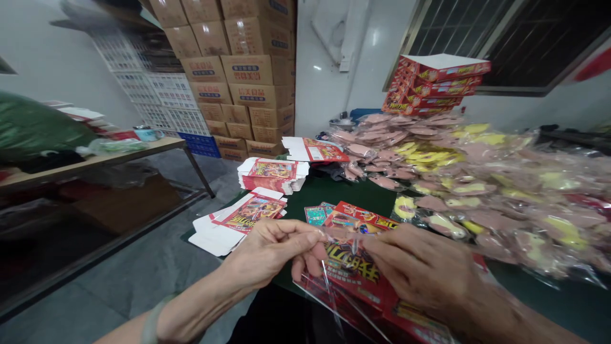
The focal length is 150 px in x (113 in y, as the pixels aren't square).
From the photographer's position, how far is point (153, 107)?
2159 mm

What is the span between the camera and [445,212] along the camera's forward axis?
45.2cm

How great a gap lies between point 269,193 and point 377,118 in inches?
24.47

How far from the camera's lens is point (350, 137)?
2.352 feet

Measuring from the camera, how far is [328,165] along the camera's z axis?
2.263ft

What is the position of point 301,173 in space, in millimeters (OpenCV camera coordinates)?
(1, 5, 504)

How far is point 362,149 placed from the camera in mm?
698

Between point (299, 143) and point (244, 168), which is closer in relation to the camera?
point (244, 168)

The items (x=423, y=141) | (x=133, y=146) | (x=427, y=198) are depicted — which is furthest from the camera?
(x=133, y=146)

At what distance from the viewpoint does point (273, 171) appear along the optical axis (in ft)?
1.645

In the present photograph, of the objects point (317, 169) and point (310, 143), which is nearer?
point (317, 169)

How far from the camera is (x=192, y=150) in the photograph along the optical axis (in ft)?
8.832

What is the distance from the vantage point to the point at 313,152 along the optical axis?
674 mm

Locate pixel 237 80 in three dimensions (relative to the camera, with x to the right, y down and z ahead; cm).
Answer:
(-58.2, -111.3, 137.8)

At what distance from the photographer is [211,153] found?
2442 millimetres

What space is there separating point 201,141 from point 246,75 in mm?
1572

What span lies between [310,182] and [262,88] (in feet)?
4.444

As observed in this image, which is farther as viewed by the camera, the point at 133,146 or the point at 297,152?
the point at 133,146

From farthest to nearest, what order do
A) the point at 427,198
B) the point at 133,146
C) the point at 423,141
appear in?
the point at 133,146 > the point at 423,141 > the point at 427,198

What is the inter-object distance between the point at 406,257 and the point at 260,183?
1.491 feet

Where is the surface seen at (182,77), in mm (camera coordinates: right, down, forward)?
(-1235, -1321, 1575)

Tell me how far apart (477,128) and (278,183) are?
783 millimetres

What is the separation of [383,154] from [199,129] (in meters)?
2.436
